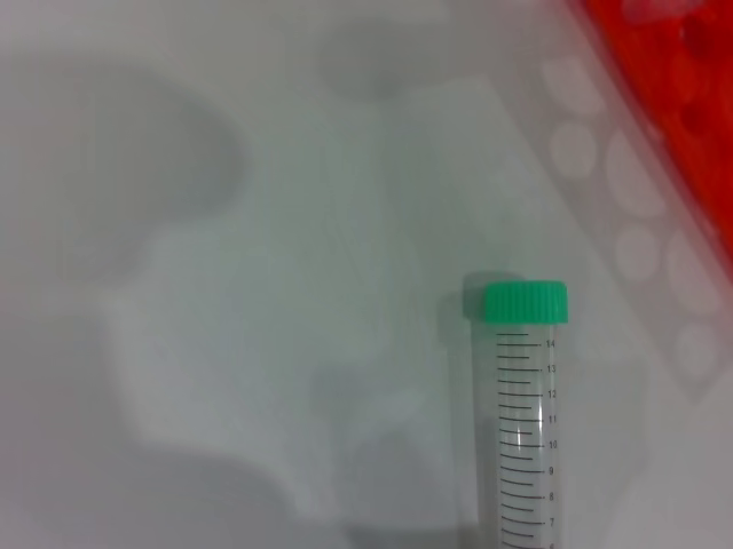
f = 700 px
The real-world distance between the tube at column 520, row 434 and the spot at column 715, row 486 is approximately 7.1 centimetres.
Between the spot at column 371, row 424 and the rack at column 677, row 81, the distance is 12.9 centimetres.
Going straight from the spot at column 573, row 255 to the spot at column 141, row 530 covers 12.7 centimetres.
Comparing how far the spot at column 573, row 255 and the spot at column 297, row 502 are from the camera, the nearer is the spot at column 297, row 502.
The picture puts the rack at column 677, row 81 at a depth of 19.8 centimetres.
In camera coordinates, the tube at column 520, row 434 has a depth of 17.9 centimetres.
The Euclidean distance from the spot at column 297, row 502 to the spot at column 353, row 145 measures 8.3 centimetres.
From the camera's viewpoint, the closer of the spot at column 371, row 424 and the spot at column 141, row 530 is the spot at column 141, row 530.
